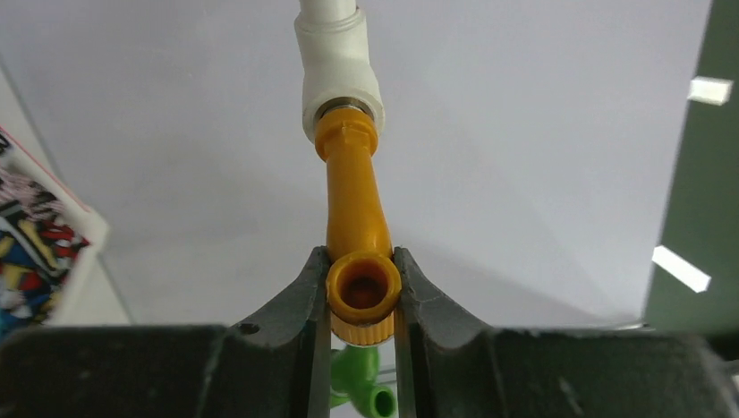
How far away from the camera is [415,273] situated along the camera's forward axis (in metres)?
0.11

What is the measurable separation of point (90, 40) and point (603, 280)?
3.080 ft

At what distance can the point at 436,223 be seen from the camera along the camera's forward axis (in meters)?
0.66

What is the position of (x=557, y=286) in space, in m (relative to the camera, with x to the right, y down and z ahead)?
(0.371, 0.154, 0.758)

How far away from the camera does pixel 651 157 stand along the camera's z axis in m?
0.66

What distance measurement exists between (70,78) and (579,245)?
2.783 ft

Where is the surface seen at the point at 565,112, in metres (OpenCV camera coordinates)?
(0.310, -0.152, 0.607)

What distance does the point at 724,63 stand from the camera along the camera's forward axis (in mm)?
767

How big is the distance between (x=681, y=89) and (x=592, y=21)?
8.06 inches

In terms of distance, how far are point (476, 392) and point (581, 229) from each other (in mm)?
758

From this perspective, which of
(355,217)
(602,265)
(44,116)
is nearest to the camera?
(355,217)

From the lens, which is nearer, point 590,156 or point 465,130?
point 465,130

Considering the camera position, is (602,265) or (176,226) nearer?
(176,226)

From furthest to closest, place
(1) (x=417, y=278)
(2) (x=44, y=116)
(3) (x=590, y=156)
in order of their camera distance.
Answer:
(3) (x=590, y=156), (2) (x=44, y=116), (1) (x=417, y=278)

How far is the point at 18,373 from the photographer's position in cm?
3.2

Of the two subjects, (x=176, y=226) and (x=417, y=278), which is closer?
(x=417, y=278)

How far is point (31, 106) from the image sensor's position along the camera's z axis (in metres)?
0.50

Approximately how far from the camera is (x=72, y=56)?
49.0 centimetres

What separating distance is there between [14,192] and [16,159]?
3.58 inches

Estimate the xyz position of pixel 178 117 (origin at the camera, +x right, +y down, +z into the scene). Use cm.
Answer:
(-26.7, -12.7, 53.8)

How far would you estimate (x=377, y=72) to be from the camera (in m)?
0.55

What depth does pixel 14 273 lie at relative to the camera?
1.234 ft

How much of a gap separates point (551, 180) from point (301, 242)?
0.43m
